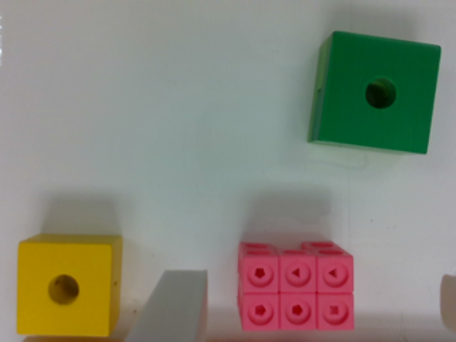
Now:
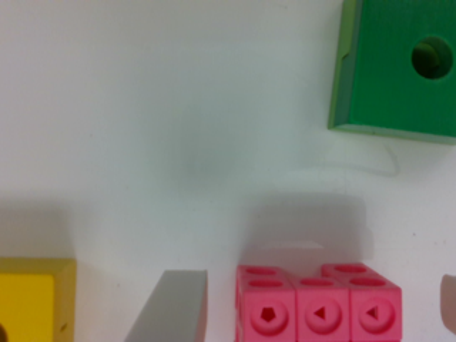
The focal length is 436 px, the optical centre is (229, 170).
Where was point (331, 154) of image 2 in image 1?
[310, 160]
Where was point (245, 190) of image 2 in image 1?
[246, 186]
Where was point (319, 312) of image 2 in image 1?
[295, 272]
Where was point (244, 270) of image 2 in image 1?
[244, 245]
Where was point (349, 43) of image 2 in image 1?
[322, 81]
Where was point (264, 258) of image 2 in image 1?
[259, 236]
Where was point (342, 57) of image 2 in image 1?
[317, 90]
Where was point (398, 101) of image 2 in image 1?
[354, 124]
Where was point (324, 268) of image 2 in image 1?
[303, 244]
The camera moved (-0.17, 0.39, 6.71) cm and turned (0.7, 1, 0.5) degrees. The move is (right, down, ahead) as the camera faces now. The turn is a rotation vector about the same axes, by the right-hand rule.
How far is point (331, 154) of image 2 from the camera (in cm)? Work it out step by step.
In image 1: (310, 160)
Lens distortion: small
Without the rotation = (310, 160) rotated by (-0.7, -1, -0.5) degrees = (302, 165)
Parallax in x = 302 − 331 = -29 px
Pixels from centre = 302 − 229 = 73 px
Depth = (focal length × move right − pixels from centre × move ahead) ÷ parallax = (436 × (-0.17) − 73 × 6.71) ÷ (-29) = (-74.12 − 489.83) ÷ (-29) = -563.95 ÷ (-29) = 19.4 cm
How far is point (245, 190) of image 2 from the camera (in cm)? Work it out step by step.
In image 1: (246, 186)
Lens distortion: small
Without the rotation = (246, 186) rotated by (-0.7, -1, -0.5) degrees = (239, 191)
Parallax in x = 239 − 245 = -6 px, too small to triangulate
Depth by eye ≈ 19.0 cm
